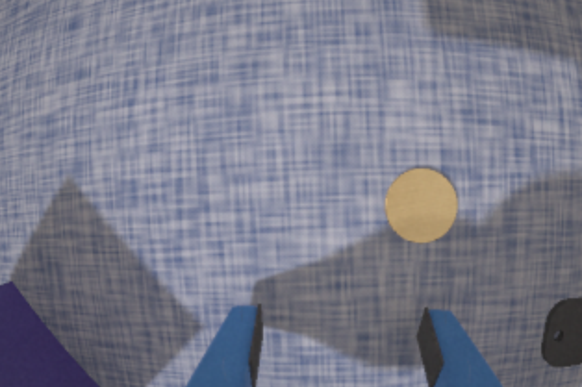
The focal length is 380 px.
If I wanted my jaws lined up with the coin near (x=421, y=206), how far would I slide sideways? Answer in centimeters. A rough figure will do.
right 2 cm
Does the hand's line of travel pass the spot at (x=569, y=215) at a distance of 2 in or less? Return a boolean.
false
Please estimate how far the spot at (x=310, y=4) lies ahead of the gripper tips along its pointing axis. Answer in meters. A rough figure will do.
about 0.04 m
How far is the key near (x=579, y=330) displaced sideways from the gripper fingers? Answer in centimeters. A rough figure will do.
right 8 cm
